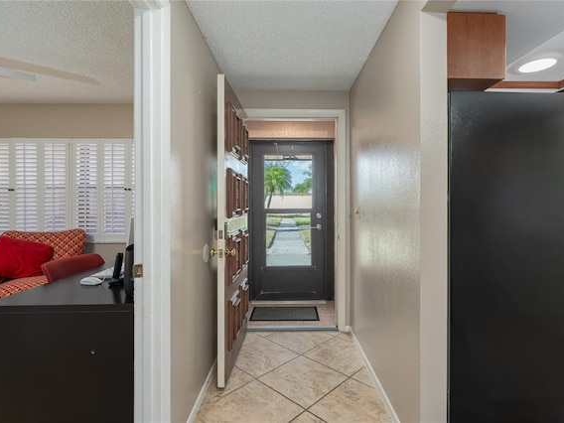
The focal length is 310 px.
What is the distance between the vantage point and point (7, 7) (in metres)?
1.83

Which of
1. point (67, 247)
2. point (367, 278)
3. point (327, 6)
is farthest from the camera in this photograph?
point (67, 247)

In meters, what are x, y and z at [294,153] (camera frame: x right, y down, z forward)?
(0.16, -0.74, 3.92)

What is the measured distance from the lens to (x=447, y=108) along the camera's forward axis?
1.40m

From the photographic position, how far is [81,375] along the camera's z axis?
145 centimetres

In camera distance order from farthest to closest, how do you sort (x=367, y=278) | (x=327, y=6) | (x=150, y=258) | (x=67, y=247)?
1. (x=67, y=247)
2. (x=367, y=278)
3. (x=327, y=6)
4. (x=150, y=258)

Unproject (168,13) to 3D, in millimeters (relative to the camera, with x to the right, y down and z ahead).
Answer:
(-519, -909, 1441)

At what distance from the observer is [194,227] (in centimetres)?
186

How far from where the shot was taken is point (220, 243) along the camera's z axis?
2.00 m

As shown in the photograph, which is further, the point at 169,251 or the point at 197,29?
the point at 197,29

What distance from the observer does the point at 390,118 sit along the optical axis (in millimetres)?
1770

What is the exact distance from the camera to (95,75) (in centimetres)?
286

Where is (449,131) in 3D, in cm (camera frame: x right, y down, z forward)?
(78, -37, 139)

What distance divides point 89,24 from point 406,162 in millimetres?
2130

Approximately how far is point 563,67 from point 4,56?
4.29 m

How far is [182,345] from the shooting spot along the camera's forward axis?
168 cm

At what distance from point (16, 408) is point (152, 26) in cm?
183

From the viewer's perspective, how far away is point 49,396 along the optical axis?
146 cm

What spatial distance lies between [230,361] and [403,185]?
1.70 m

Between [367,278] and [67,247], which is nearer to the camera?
[367,278]

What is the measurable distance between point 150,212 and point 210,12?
4.00ft

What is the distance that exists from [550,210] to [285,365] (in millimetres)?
1989

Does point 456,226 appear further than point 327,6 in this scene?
No
